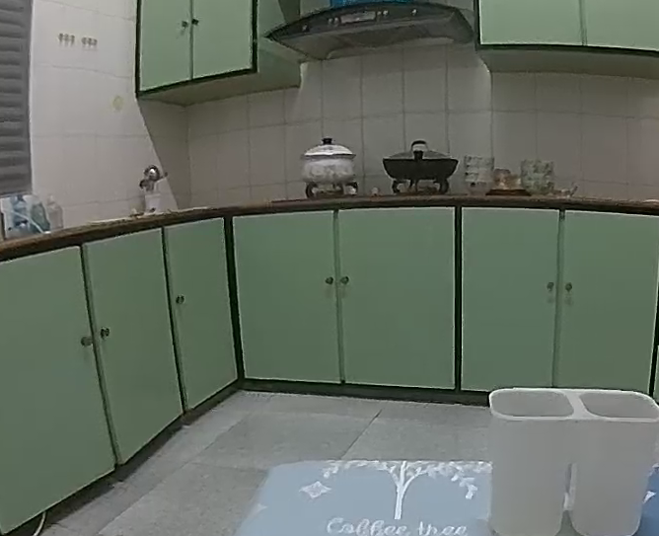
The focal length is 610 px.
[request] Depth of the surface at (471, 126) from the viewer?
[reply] 258.7 cm
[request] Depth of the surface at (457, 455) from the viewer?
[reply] 177.3 cm
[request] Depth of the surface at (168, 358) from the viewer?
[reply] 206.0 cm
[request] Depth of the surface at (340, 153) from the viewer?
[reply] 251.6 cm
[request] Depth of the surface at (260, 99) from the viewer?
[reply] 294.3 cm
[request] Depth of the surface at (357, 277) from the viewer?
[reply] 230.9 cm
